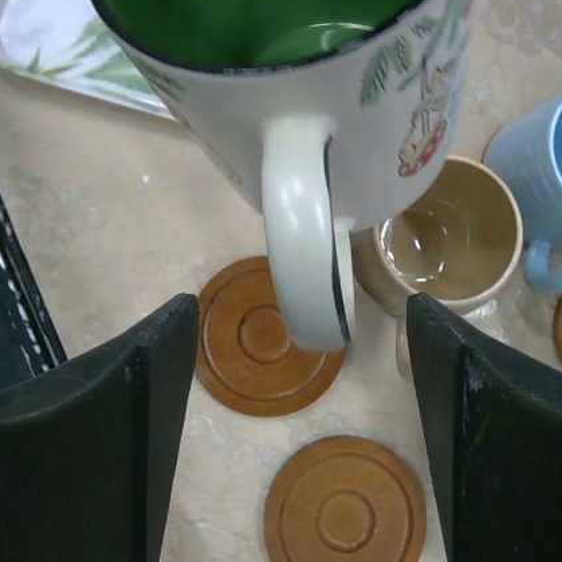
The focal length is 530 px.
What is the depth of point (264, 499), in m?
0.355
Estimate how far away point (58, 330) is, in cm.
35.8
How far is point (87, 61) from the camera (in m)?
0.378
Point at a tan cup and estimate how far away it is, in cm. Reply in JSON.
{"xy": [451, 247], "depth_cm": 35.9}
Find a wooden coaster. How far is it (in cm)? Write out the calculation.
Position in the image: (344, 500)
Edge pixels: (267, 498), (423, 498)
Size in the image = 423 - 267 = 156 px
Actual size: about 10.5 cm
Distance from the camera = focal length * actual size / size in the image = 530 * 10.5 / 156 = 35.7 cm
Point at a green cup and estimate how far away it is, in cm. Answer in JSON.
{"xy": [302, 42], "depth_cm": 22.5}
